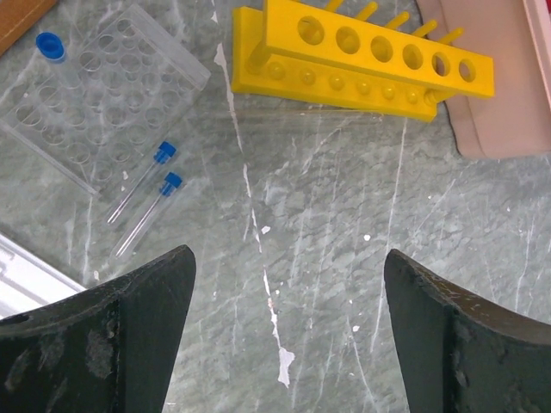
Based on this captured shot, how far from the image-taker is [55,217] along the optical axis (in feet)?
0.973

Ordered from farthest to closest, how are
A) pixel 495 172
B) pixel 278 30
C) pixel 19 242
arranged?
pixel 495 172, pixel 19 242, pixel 278 30

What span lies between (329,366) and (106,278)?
8.81 inches

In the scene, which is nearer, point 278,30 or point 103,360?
point 103,360

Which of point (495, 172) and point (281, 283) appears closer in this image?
point (281, 283)

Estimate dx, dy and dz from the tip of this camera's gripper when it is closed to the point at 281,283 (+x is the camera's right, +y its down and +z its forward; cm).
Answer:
(0.1, 5.5, 20.5)

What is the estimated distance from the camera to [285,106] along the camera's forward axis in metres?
0.364

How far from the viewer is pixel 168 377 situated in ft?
0.400

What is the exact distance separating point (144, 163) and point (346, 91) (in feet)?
0.671

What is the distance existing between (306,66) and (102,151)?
0.198 meters

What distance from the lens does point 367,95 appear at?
14.95 inches

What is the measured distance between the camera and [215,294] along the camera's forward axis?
0.334m

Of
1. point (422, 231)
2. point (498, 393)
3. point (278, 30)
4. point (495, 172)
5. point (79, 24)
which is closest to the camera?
point (498, 393)

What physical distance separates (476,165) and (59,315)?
47.8 cm

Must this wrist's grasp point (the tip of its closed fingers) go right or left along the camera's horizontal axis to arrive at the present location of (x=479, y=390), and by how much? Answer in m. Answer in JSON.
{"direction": "right", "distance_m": 0.032}

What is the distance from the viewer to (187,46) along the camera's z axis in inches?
13.22

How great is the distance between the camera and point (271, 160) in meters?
0.357

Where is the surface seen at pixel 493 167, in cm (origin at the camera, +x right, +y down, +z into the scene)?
(28.2, -5.1, 45.7)

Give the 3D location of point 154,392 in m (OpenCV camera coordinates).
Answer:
(-0.035, 0.055, 0.112)

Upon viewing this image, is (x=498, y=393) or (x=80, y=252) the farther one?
(x=80, y=252)

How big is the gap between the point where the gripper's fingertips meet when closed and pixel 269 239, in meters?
0.204

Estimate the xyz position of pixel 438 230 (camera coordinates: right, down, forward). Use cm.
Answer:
(19.2, 2.8, 42.2)

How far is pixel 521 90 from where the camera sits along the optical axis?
1.058 ft

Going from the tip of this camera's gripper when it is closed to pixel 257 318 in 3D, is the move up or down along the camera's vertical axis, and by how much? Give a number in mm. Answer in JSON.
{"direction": "down", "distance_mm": 86}

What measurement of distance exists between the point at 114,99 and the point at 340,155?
213 mm

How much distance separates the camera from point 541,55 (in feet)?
0.962

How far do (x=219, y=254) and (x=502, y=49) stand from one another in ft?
1.058
